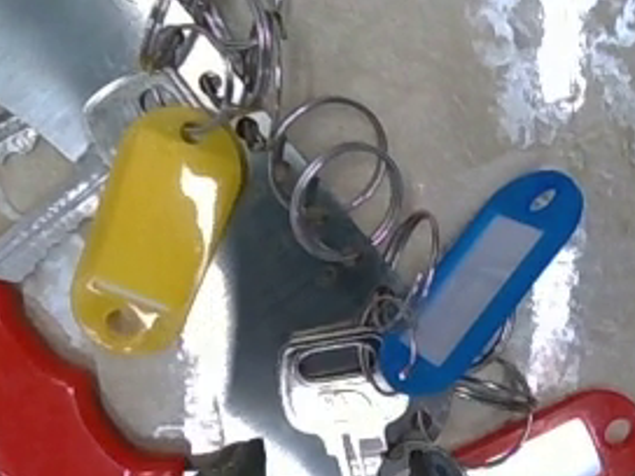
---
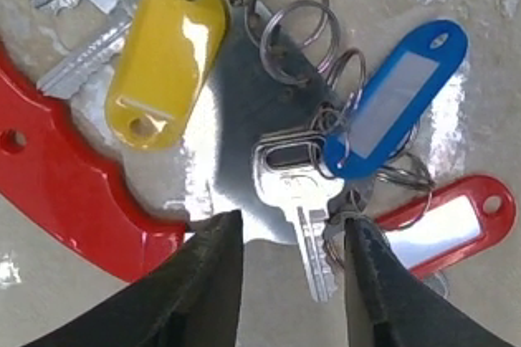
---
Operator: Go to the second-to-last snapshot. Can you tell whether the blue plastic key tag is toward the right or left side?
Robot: right
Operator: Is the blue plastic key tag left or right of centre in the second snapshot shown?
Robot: right
